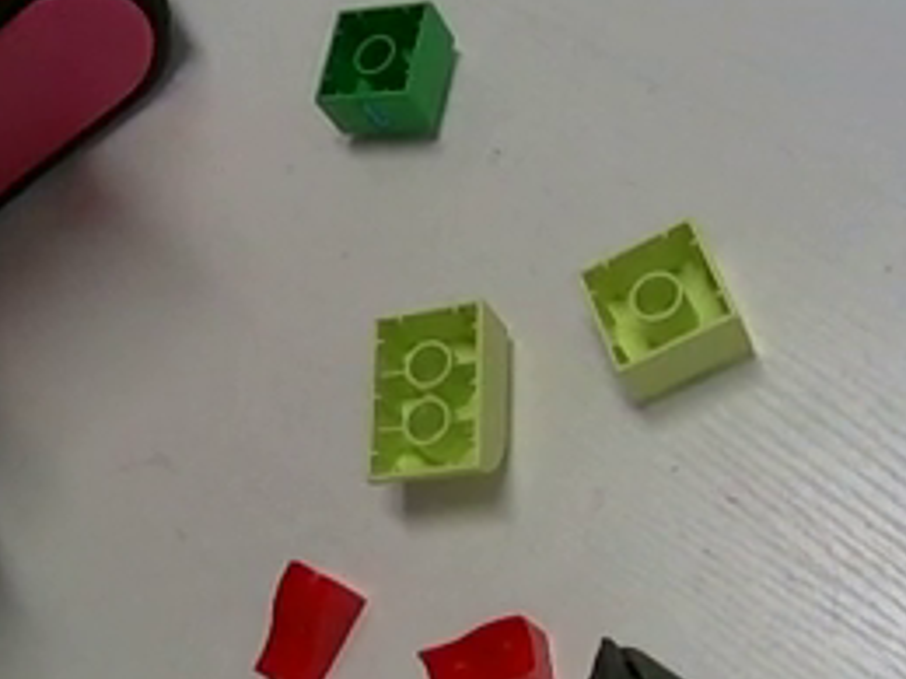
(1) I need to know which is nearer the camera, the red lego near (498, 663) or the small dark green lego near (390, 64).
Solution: That's the red lego.
